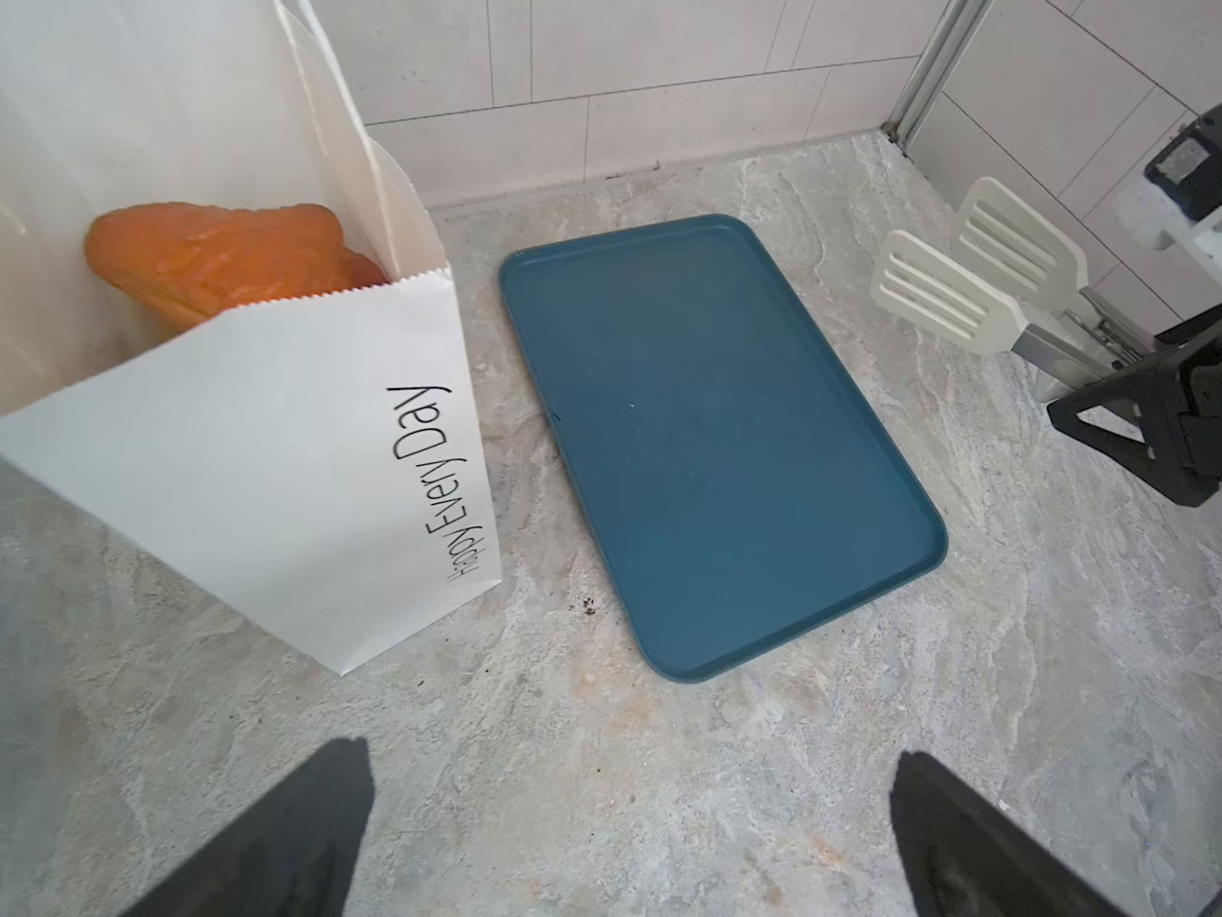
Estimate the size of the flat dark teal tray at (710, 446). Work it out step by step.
Real size ~ 38.4 cm
Opposite edges: (622, 230), (812, 629)
Size in the image = sqrt((812 - 622)**2 + (629 - 230)**2) = 442 px
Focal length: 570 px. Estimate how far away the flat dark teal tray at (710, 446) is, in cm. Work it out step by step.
Depth = focal length * real size / size in the image = 570 * 38.4 / 442 = 49.5 cm
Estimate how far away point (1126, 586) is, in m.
0.472
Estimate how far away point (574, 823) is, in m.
0.335
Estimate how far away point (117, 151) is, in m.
0.258
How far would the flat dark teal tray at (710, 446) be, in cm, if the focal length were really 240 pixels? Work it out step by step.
Depth = focal length * real size / size in the image = 240 * 38.4 / 442 = 20.9 cm
